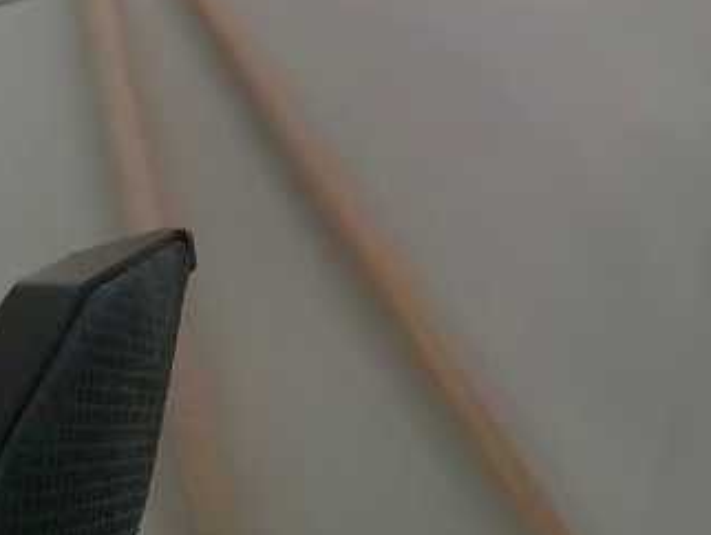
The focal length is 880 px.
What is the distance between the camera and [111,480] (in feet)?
0.262

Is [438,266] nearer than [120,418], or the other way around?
[120,418]

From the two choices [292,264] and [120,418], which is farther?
[292,264]

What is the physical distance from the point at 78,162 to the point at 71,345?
0.118m

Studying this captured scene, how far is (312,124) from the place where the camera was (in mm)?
186

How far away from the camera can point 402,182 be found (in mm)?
182

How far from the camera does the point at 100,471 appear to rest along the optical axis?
7.7 centimetres

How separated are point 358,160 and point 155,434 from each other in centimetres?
10.0

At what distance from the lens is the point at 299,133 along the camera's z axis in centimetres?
18.5

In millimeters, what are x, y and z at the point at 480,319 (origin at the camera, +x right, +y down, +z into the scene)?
(25, 10, 173)

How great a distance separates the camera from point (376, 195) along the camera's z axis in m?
0.181

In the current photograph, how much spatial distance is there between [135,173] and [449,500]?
0.292 ft

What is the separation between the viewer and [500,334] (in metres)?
0.172

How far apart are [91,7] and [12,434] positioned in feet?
0.499

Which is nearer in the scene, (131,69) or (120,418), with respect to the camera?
(120,418)

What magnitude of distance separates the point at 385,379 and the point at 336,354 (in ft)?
0.034

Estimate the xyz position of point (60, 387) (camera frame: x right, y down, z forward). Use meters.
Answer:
(-0.023, 0.009, 0.070)

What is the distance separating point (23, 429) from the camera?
6.5 centimetres

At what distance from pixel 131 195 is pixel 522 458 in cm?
9.2

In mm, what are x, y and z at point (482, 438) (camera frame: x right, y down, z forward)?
(24, 31, 164)

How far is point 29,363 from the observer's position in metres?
0.069
